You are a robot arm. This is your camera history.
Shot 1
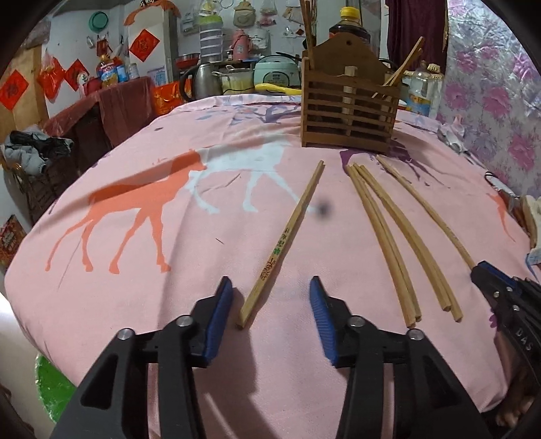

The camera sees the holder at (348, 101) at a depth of 0.237 meters.
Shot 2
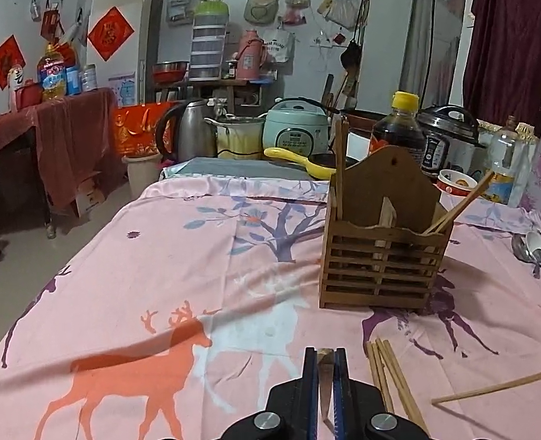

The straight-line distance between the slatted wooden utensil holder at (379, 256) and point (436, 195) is 0.113 meters.
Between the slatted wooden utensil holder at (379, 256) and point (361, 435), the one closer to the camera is point (361, 435).
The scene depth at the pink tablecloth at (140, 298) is 0.391 meters.
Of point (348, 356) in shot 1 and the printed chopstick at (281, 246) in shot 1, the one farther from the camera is the printed chopstick at (281, 246) in shot 1.
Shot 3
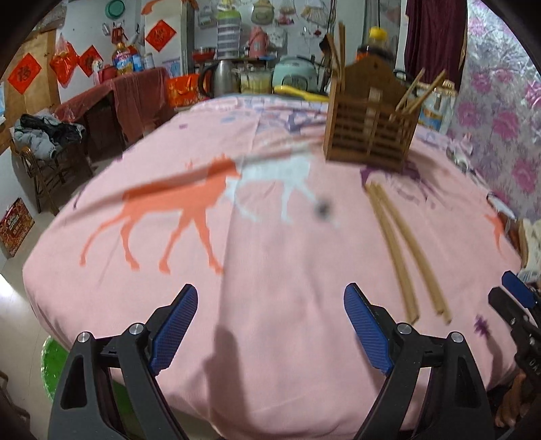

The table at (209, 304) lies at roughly 0.145 meters from the camera.
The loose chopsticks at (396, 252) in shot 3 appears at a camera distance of 0.187 meters.
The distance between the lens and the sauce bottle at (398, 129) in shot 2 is 0.373 meters.
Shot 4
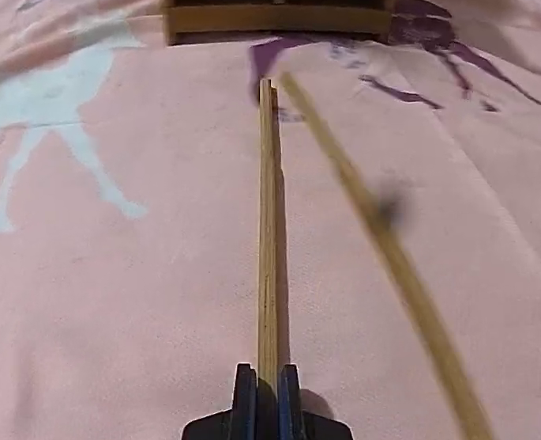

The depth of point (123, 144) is 0.202 meters.
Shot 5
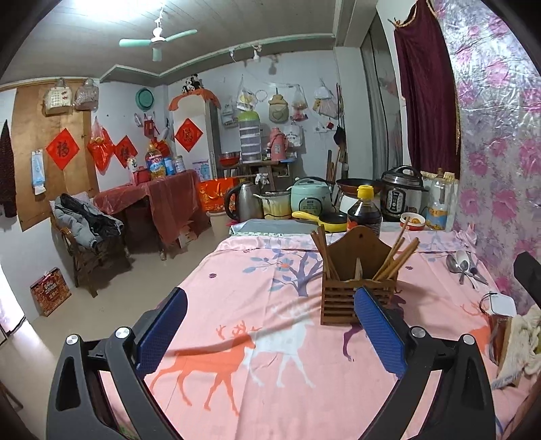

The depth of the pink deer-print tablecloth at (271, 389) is 0.268 meters.
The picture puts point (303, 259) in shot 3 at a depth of 0.180 meters.
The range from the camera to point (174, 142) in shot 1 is 0.312 meters.
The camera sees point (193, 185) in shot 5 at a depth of 2.125 meters.
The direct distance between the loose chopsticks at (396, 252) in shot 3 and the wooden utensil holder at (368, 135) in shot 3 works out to 0.195 meters.
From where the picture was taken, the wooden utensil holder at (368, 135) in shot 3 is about 0.278 meters away.
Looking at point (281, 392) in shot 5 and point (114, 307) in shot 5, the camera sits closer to point (281, 392) in shot 5.
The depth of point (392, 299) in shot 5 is 0.425 meters.
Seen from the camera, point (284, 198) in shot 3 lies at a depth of 0.240 meters.
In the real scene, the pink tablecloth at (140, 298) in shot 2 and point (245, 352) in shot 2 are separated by 0.166 meters, point to point.
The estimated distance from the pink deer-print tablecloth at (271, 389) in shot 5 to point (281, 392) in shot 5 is 0.018 meters.
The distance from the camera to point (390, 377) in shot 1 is 0.078 meters.
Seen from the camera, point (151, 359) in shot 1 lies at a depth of 0.061 meters.
